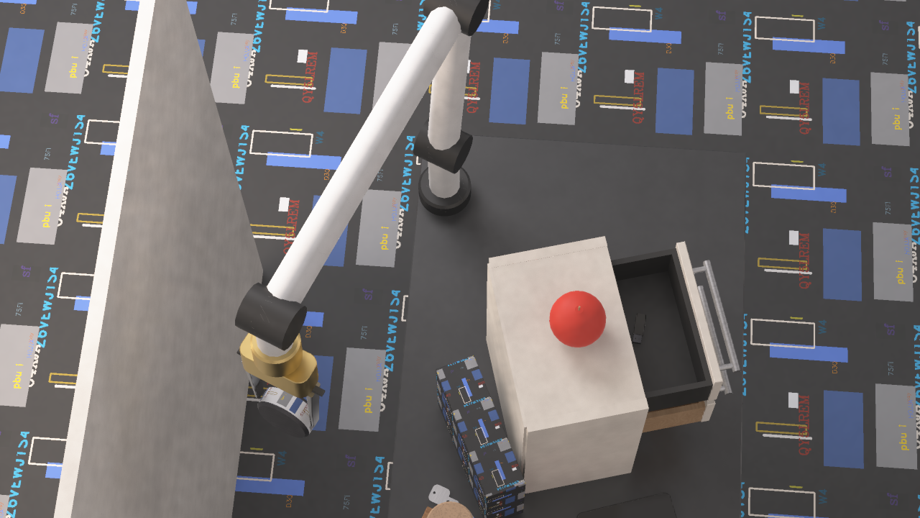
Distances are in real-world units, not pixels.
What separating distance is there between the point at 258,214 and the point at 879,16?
135.2 centimetres

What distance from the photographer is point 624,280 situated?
101.73 inches

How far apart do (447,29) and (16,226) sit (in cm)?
149.6

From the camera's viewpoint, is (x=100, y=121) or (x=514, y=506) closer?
(x=514, y=506)

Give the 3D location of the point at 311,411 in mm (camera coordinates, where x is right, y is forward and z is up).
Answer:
(-204, 2484, -209)

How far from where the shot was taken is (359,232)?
3.578 metres

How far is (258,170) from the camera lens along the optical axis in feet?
11.916

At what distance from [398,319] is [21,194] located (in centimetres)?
80.6

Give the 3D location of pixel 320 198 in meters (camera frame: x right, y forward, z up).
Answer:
(-0.179, 2.328, 0.077)

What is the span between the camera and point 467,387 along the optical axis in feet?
8.457

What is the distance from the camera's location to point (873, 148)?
3.639m

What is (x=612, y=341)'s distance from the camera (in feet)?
8.033

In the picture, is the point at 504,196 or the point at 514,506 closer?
the point at 514,506

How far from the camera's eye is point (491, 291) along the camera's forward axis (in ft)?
8.252

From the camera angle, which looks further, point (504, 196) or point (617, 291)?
point (504, 196)

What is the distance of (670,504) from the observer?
266.3 centimetres

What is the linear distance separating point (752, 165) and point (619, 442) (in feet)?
4.057
